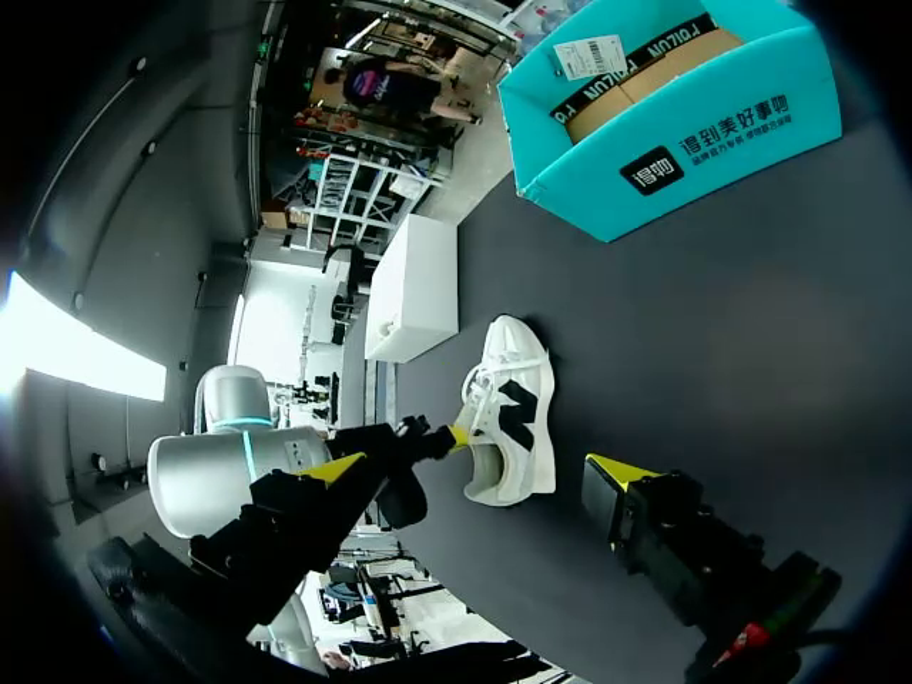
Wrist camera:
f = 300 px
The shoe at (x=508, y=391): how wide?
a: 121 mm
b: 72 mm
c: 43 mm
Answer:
a
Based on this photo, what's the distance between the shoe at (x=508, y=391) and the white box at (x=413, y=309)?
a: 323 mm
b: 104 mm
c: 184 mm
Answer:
a
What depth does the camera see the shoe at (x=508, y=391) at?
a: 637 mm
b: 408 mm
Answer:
b
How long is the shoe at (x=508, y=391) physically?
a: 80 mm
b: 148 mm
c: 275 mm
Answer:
c
